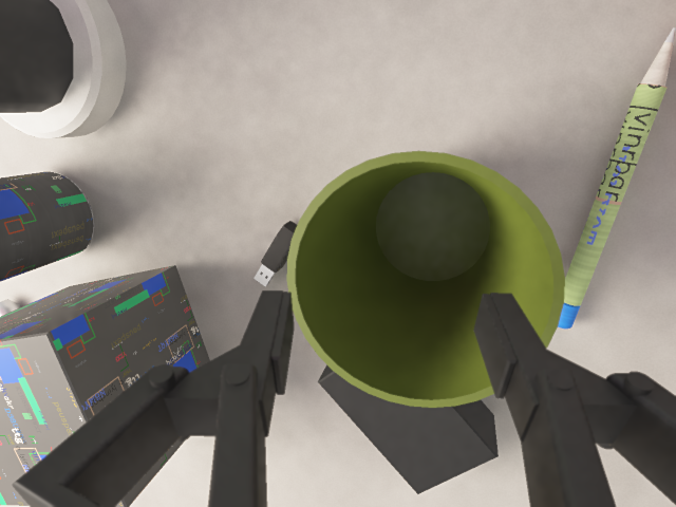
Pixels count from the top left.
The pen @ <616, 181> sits 0.179 m from the camera.
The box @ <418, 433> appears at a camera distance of 0.214 m.
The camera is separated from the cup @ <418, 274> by 0.220 m.
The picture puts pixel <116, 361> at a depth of 0.211 m.
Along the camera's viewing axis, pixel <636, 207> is 0.189 m out.
